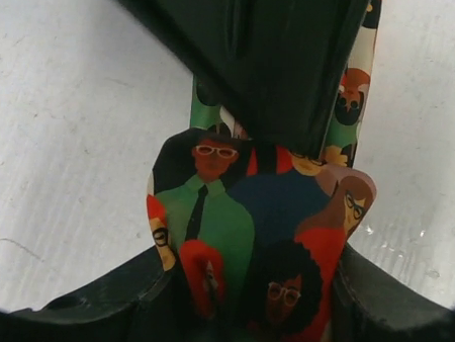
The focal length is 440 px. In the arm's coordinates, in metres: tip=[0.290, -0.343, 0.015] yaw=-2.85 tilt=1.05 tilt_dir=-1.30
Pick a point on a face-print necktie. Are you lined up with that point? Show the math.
Face-print necktie: at (195, 222)
Where the gripper would land if it went straight down: (262, 222)
Offset right in the image ≈ -0.014 m
Offset up in the image ≈ -0.003 m
Image right, in the arm's axes = (cos(yaw), sin(yaw)) = (cos(-2.85), sin(-2.85)) = (-0.958, -0.287)
Image up, in the arm's axes = (-sin(yaw), cos(yaw)) = (0.287, -0.958)
Move = offset right × image right + offset up × image up = -0.014 × (-0.958, -0.287) + (-0.003) × (0.287, -0.958) = (0.013, 0.007) m
New position = tip + move = (0.290, -0.343) + (0.013, 0.007) = (0.303, -0.336) m
Distance to move = √(0.013² + 0.007²) = 0.015 m
Lined up (within 0.02 m)? 0.015 < 0.02, so yes
